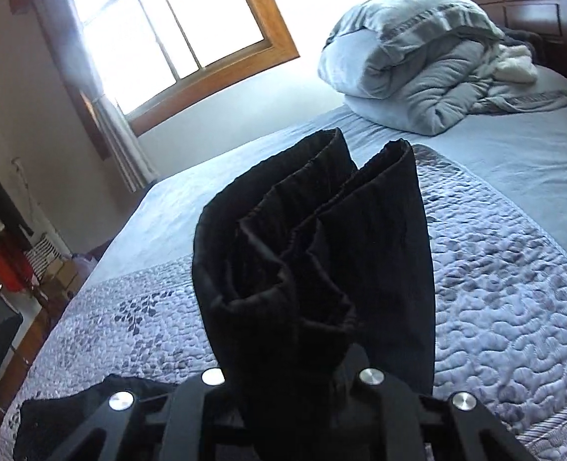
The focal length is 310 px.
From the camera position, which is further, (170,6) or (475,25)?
(170,6)

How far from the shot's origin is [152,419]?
6.4 cm

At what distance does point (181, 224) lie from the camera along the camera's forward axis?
104.1 centimetres

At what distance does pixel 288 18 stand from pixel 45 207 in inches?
99.95

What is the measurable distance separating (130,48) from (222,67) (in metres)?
0.77

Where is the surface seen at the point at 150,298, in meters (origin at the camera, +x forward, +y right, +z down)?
(0.680, -0.325, 0.161)

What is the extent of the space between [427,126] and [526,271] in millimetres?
581

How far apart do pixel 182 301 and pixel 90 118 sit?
2.09 m

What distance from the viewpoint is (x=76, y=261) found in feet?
7.44

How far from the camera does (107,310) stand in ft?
2.34

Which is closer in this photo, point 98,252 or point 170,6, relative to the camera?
point 170,6

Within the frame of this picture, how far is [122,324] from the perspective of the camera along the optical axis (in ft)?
2.05

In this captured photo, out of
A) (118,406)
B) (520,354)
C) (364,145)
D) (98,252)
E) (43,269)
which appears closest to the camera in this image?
(118,406)

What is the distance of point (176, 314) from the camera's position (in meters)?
0.58

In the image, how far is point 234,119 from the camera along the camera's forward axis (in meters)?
1.98

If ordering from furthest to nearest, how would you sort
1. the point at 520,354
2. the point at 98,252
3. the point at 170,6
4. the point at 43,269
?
the point at 98,252, the point at 43,269, the point at 170,6, the point at 520,354

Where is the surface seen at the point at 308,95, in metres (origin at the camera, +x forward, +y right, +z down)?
(1.902, 0.162, -0.901)

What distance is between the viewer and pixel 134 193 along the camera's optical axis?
222.1 centimetres

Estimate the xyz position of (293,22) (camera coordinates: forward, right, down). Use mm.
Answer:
(1673, 55, -1374)

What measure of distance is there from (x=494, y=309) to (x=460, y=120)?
686mm

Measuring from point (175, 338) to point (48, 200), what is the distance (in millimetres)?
2559

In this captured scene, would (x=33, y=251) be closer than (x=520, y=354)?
No

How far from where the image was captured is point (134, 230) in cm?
120.1
